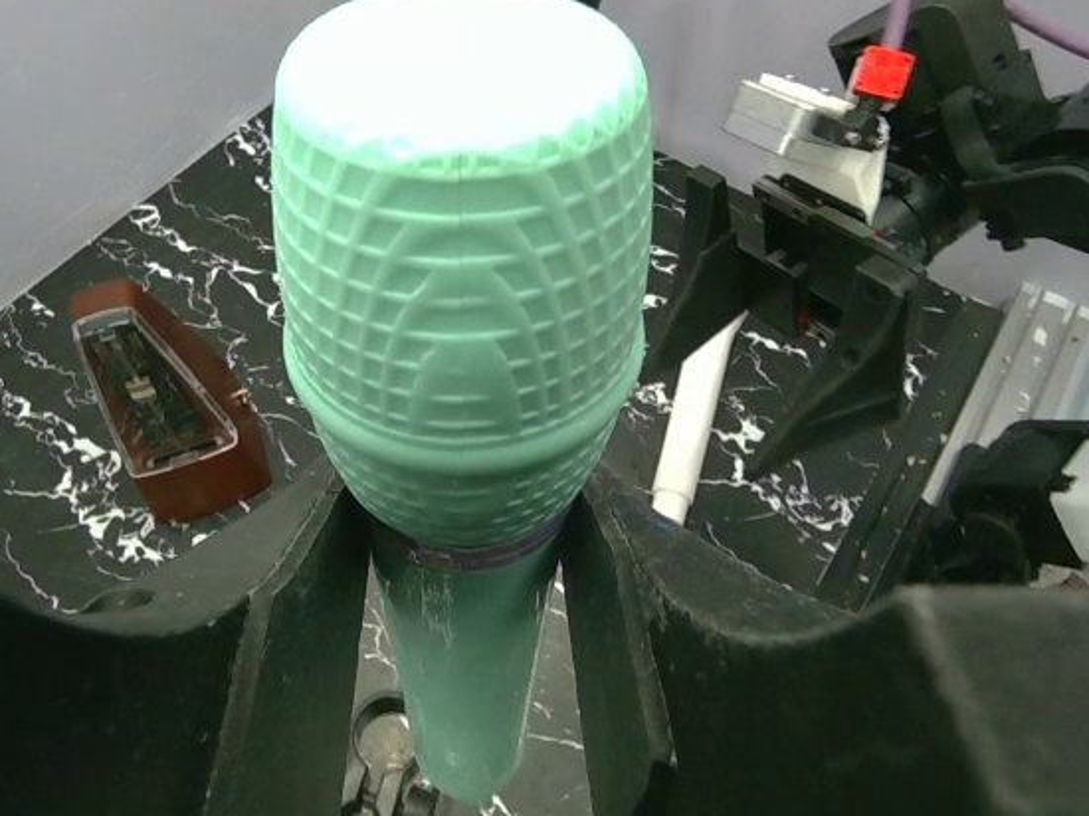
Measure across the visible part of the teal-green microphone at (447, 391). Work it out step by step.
True size ≈ 4.0 cm
Endpoints: (296, 391), (630, 391)
Size in pixels = 630 - 296 = 334 px
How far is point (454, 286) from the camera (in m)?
0.07
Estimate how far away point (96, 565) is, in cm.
57.9
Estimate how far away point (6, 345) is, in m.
0.69
